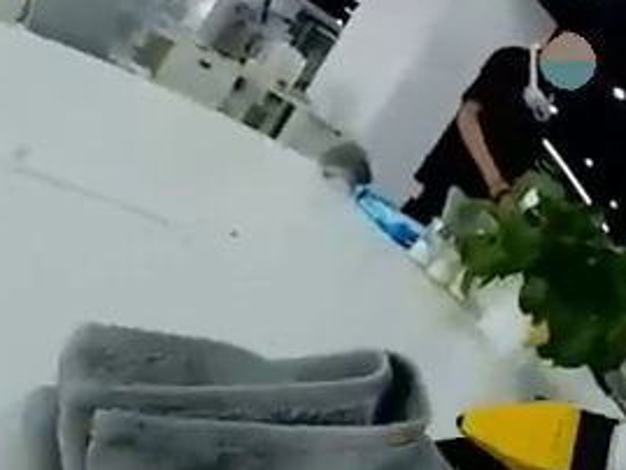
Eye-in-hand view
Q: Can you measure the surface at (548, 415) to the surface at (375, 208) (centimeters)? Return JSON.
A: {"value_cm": 84.0}
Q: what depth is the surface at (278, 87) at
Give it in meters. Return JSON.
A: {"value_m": 2.905}
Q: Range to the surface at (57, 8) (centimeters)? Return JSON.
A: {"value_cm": 185.4}
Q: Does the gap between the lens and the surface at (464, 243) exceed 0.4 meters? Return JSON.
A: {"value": true}
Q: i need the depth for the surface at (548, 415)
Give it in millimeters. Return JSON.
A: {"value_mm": 162}
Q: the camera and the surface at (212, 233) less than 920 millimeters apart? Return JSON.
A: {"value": true}
